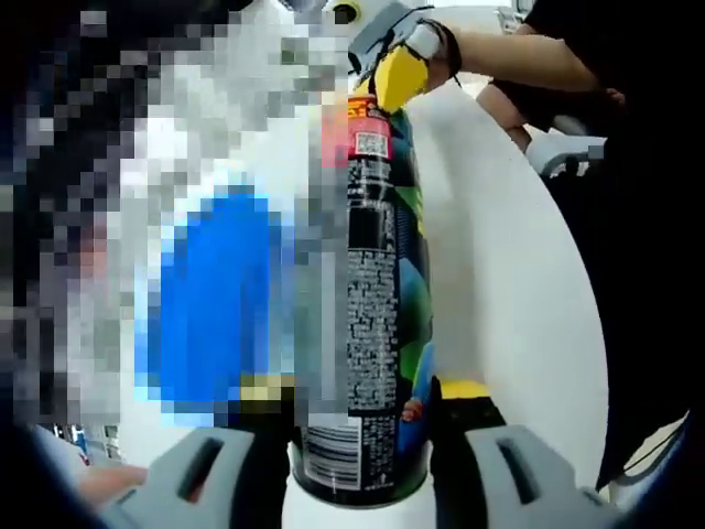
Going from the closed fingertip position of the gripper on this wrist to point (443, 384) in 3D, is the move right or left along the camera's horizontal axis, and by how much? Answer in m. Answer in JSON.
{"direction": "right", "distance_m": 0.040}

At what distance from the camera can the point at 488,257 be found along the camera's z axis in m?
0.144

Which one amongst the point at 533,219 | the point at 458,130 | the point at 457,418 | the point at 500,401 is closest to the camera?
the point at 457,418

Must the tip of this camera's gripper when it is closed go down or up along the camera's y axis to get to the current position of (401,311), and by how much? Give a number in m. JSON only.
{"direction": "up", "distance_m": 0.035}

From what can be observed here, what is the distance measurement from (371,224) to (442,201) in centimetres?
12.0

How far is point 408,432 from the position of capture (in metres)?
0.070

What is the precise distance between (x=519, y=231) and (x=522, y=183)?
53 mm

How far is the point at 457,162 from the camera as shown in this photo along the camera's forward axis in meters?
0.194

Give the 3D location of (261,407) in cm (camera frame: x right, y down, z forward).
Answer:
(-3.8, 5.3, 7.2)

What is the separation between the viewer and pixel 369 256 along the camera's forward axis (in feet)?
0.284

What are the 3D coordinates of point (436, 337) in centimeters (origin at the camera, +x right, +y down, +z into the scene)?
(4.7, 4.3, 13.6)

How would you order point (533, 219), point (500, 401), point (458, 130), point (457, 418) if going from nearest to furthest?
point (457, 418) → point (500, 401) → point (533, 219) → point (458, 130)

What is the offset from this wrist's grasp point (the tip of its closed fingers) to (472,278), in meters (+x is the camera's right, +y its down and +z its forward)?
(0.077, -0.045, 0.019)

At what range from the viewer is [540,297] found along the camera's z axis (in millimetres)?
116

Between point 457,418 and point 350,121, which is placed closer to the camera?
point 457,418

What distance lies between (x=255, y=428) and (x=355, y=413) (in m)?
0.035

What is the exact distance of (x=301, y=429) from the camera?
0.242 ft

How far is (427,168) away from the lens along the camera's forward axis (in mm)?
207

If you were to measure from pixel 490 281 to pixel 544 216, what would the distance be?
0.074 meters

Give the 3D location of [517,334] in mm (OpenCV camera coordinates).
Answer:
(94, 39, 114)

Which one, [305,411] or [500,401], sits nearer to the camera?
[305,411]

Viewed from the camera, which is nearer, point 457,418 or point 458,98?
point 457,418

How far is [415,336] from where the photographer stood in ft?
0.271

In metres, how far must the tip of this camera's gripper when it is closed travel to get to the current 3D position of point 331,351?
0.051

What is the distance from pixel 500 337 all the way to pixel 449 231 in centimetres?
8.6

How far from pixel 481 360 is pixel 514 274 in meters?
0.060

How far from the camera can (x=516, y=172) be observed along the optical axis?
0.531ft
